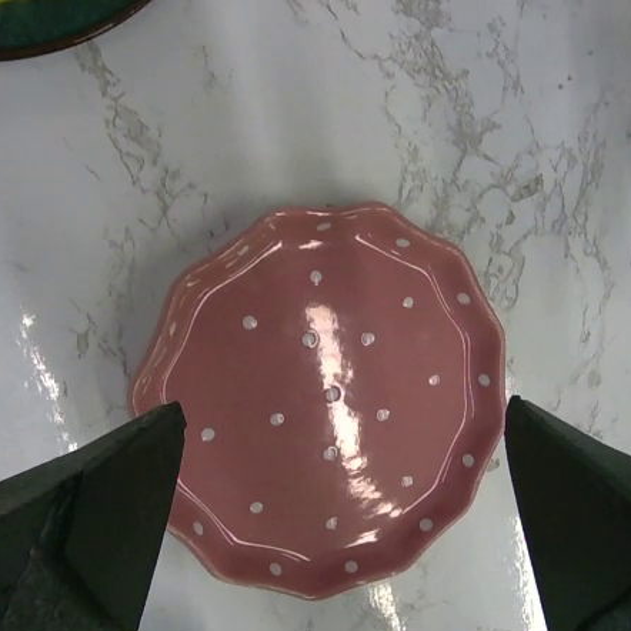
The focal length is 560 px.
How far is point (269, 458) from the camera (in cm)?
27.7
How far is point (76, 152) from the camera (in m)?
0.234
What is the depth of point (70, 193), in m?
0.236
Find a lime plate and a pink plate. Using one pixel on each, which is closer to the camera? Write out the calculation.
Lime plate: at (13, 29), depth ≈ 19.9 cm
Pink plate: at (327, 473), depth ≈ 29.1 cm
Compare the depths: 19.9 < 29.1
Closer: lime plate
